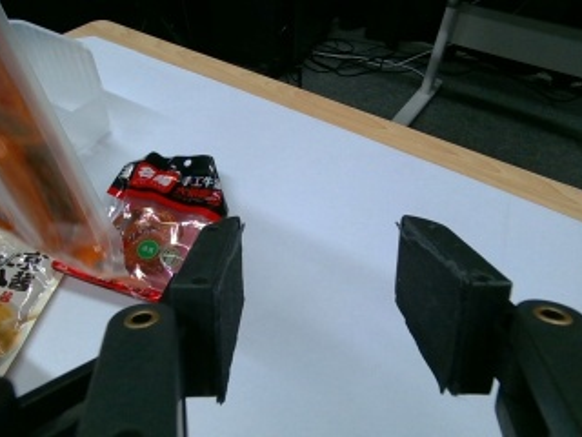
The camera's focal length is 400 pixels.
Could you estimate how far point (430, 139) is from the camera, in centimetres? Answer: Close to 49.0 centimetres.
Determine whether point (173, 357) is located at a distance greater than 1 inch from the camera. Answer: yes
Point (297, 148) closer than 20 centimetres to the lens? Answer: no
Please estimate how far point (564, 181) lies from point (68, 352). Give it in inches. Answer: Estimated: 66.1 inches.
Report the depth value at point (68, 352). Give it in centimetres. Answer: About 28.2 centimetres from the camera.
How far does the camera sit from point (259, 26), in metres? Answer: Estimated at 1.692 metres.
